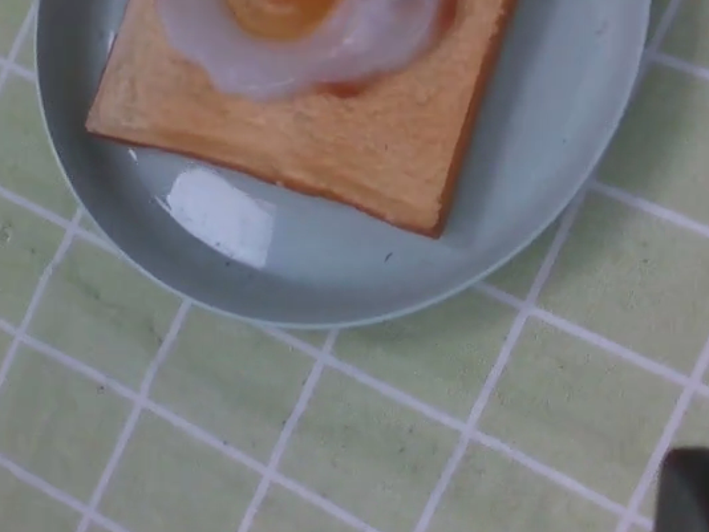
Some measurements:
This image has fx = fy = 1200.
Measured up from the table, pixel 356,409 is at 0.0 centimetres.
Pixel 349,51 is 2.6 centimetres above the table.
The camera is 34.9 centimetres above the table.
